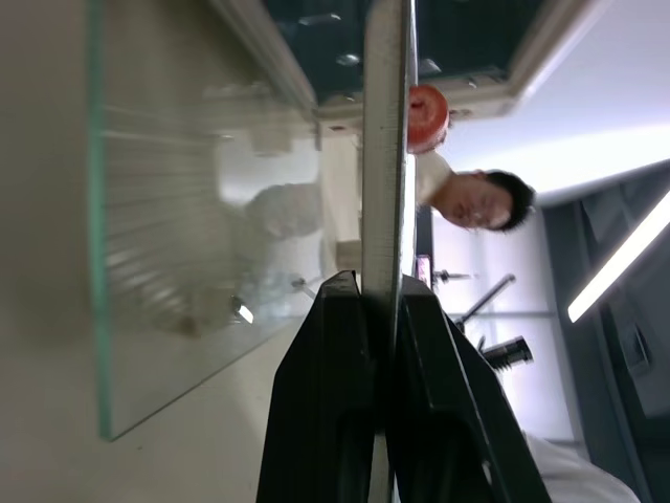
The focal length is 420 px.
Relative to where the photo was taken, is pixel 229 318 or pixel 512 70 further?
pixel 512 70

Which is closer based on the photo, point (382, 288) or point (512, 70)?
point (382, 288)

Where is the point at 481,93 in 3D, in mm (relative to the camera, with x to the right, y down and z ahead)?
(119, -129, 330)

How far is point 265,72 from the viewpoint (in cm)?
26.7

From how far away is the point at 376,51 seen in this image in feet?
0.22

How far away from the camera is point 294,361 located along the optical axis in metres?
0.07

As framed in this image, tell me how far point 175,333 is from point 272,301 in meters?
0.10

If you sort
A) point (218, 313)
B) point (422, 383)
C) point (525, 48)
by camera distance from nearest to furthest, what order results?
point (422, 383)
point (218, 313)
point (525, 48)

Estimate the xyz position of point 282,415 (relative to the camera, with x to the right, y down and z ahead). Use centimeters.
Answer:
(-0.8, 2.4, 6.1)

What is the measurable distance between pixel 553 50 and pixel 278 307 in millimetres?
255

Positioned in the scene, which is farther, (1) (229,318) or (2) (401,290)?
(1) (229,318)

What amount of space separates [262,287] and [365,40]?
0.654 feet

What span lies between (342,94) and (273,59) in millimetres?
79

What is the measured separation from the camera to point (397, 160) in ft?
0.22

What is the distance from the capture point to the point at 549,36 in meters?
0.27

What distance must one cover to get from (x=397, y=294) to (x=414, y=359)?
0.01 meters

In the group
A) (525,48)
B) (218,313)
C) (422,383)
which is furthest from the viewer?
(525,48)

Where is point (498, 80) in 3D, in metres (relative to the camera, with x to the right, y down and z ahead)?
(0.129, -0.136, 0.320)

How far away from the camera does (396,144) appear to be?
0.217 ft

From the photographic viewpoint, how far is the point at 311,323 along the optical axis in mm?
72

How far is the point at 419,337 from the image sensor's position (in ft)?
0.21

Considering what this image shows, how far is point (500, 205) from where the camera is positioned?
0.96 m

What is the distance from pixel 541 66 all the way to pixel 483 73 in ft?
0.14
